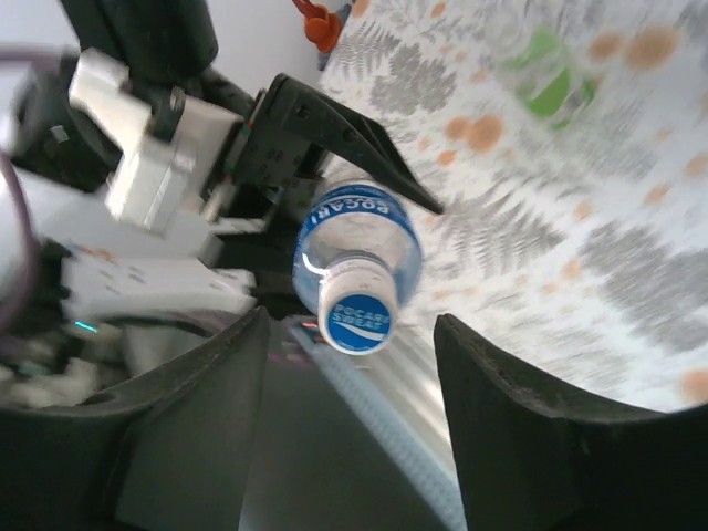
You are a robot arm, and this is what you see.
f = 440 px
If the robot picked up the white cap seen at column 356, row 313, which horizontal direction would it need to carry it to reach the green-tinted bottle seen at column 544, row 69?
Right.
Going by the picture alone, is the white cap seen at column 356, row 313 up or down from the green-tinted bottle seen at column 544, row 69? One word.
Down.
Quick one: is the white cap seen at column 356, row 313 closer to the lens than the green-tinted bottle seen at column 544, row 69, or farther?
Closer.
